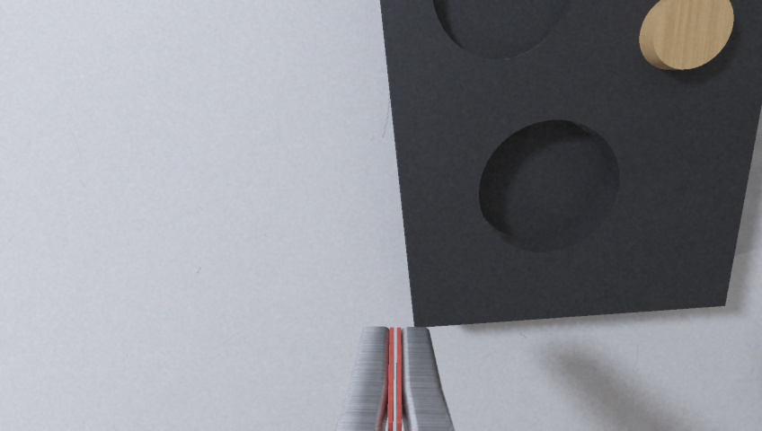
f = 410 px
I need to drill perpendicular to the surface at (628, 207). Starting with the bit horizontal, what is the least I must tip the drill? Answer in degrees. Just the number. 90
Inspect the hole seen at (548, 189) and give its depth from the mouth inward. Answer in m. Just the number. 0.012
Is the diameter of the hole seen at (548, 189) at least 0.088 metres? No.
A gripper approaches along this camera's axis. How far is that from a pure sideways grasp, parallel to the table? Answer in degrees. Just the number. 71
